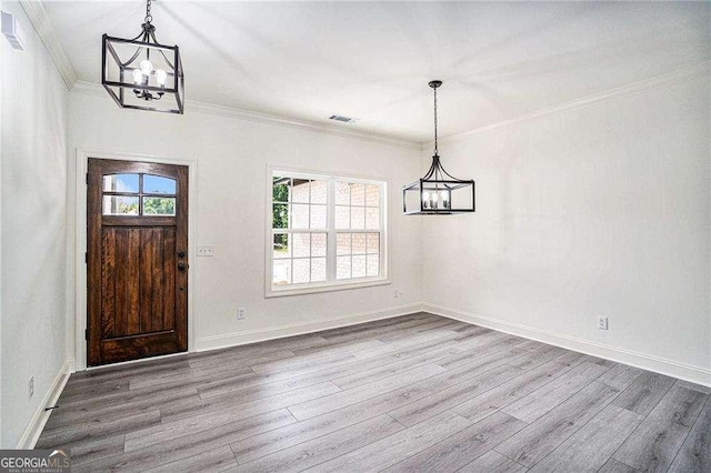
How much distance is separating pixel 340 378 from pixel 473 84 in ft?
10.4

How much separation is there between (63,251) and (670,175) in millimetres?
5710

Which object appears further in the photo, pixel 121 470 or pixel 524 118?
pixel 524 118

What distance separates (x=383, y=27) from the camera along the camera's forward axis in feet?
8.34

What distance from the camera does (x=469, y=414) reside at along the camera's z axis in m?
2.66

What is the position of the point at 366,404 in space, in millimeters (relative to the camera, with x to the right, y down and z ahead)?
(84, 1339, 2820)

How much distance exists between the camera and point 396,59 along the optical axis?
3021mm

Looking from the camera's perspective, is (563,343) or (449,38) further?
(563,343)

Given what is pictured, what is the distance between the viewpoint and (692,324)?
10.6ft

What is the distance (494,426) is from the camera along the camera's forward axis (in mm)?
2500

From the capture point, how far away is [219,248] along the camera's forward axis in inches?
163

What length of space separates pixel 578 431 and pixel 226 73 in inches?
159

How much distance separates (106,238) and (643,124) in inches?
216

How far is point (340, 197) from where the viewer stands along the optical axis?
17.3ft

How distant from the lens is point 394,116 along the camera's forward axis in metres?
4.51

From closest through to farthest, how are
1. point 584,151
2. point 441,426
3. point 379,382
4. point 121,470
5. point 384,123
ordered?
point 121,470 → point 441,426 → point 379,382 → point 584,151 → point 384,123

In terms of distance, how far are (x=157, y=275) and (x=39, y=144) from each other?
1.70 metres

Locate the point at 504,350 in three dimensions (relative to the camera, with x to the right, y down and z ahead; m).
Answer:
(1.71, 1.30, 4.05)

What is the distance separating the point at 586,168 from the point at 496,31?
7.11 feet

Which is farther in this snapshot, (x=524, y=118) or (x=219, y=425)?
(x=524, y=118)

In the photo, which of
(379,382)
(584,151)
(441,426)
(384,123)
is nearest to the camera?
(441,426)

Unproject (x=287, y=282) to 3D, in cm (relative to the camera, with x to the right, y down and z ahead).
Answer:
(-92, 62, 477)

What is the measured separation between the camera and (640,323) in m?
3.55
